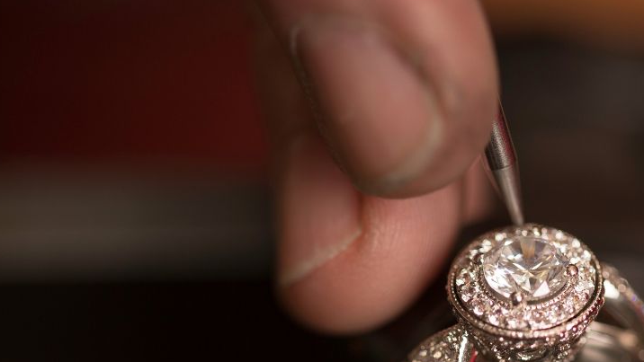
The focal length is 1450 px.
depth of the pointed metal tool: 10.8 centimetres.
measured depth of the diamond ring at (510,348): 9.8 centimetres.
distance between the pointed metal tool at (505,166) and the milgrain bezel at (526,317): 1.6 centimetres.
the milgrain bezel z distance from camera: 9.8 centimetres.
the spot at (311,64) depth value: 9.7 centimetres.
